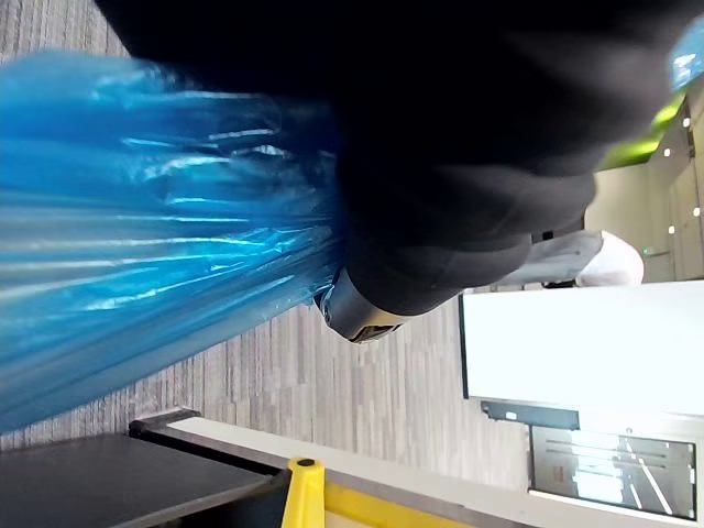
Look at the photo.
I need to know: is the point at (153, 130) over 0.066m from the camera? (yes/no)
Yes
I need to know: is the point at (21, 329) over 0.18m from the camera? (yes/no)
No
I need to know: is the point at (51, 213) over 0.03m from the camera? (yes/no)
Yes
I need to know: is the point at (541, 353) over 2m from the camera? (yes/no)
Yes
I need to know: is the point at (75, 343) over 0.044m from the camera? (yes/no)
Yes
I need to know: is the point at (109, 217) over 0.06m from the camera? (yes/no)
Yes
